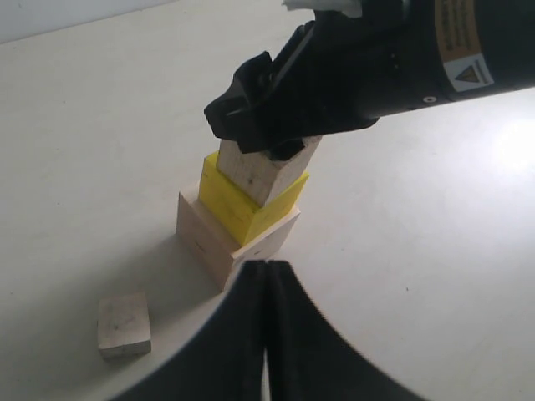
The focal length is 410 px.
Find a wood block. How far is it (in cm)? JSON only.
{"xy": [123, 332], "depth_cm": 32.8}
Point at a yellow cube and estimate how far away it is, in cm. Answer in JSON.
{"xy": [240, 215], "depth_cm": 31.5}
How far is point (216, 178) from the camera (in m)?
0.32
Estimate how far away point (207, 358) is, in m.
0.07
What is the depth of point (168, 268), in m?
0.40
